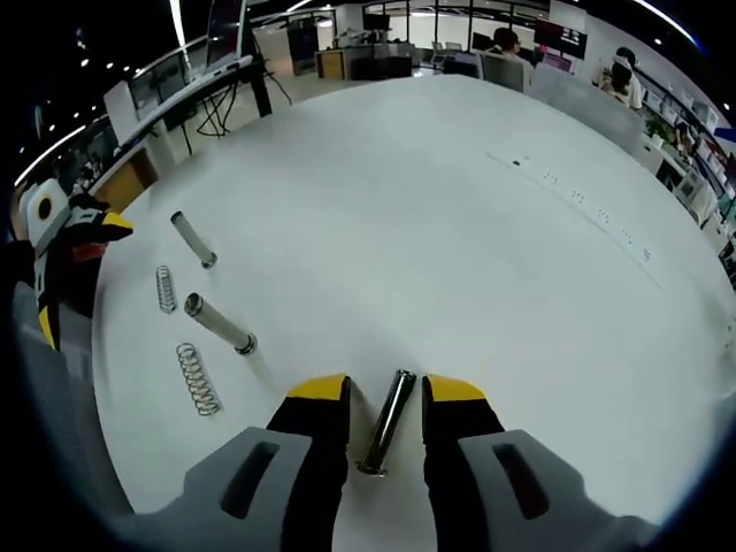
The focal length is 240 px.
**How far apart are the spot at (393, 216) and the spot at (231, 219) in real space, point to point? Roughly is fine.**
About 163mm.

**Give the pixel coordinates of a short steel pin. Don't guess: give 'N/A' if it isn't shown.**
(385, 419)

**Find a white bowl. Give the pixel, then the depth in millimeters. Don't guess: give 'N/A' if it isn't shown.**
N/A

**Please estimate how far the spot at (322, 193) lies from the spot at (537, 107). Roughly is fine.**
About 708mm.

